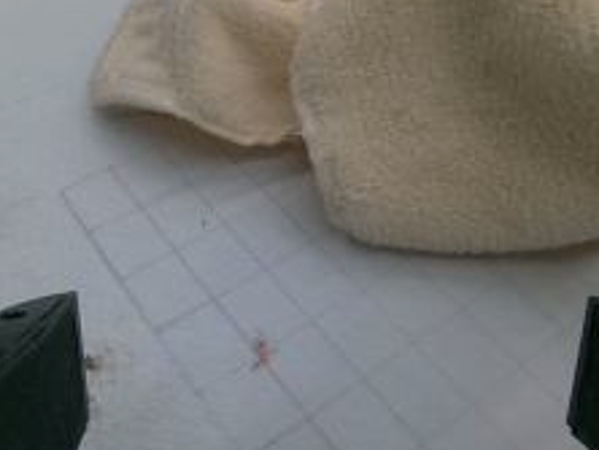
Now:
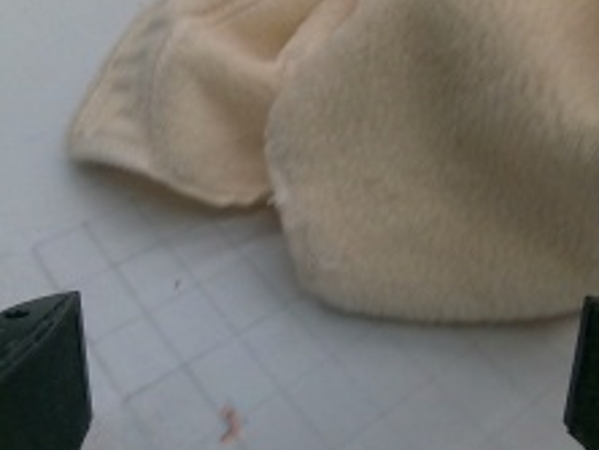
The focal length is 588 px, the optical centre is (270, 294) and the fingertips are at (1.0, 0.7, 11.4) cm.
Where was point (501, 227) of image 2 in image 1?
[531, 152]
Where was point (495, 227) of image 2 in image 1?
[525, 153]
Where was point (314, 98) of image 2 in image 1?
[340, 29]
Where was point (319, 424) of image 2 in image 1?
[350, 352]
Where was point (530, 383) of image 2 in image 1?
[560, 313]
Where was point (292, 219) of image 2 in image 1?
[319, 151]
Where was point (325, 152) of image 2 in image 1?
[351, 84]
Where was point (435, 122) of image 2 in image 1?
[463, 49]
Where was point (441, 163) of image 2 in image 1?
[469, 90]
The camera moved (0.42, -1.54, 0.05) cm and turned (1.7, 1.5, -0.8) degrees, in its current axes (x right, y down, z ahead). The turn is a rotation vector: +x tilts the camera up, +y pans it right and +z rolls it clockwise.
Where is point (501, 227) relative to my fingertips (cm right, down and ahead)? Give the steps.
In image 1: (531, 152)
Lens distortion: small
With the camera's turn undone = (531, 152) rotated by (-1.7, -1.5, 0.8) degrees = (513, 175)
Parallax in y = 175 - 227 = -52 px
Pixels from centre = 175 - 294 = -119 px
Depth = (focal length * move down - pixels from centre * move ahead) / parallax = (588 * (-1.54) - (-119) * 0.05) / (-52) = (-905.52 - (-5.95)) / (-52) = -899.57 / (-52) = 17.3 cm
Right of the camera = (x - centre x) * depth / focal length = (501 - 270) * 17.3 / 588 = 6.8 cm
Down from the camera = (y - centre y) * depth / focal length = (227 - 294) * 17.3 / 588 = -2.0 cm
Offset = (right, down, depth) - fingertips = (6.8, -2.0, 17.3) - (1.0, 0.7, 11.4) = (5.8, -2.7, 5.9) cm
Would closing now pinch that exact spot? no
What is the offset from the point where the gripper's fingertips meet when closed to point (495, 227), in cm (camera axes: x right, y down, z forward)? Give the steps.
In image 1: (525, 153)
Lens distortion: small
With the camera's turn undone = (525, 153) rotated by (-1.7, -1.5, 0.8) degrees = (507, 176)
Parallax in y = 176 - 227 = -51 px
Pixels from centre = 176 - 294 = -118 px
Depth = (focal length * move down - pixels from centre * move ahead) / parallax = (588 * (-1.54) - (-118) * 0.05) / (-51) = (-905.52 - (-5.9)) / (-51) = -899.62 / (-51) = 17.6 cm
Right of the camera = (x - centre x) * depth / focal length = (495 - 270) * 17.6 / 588 = 6.7 cm
Down from the camera = (y - centre y) * depth / focal length = (227 - 294) * 17.6 / 588 = -2.0 cm
Offset = (right, down, depth) - fingertips = (6.7, -2.0, 17.6) - (1.0, 0.7, 11.4) = (5.7, -2.7, 6.2) cm
Would closing now pinch that exact spot? no
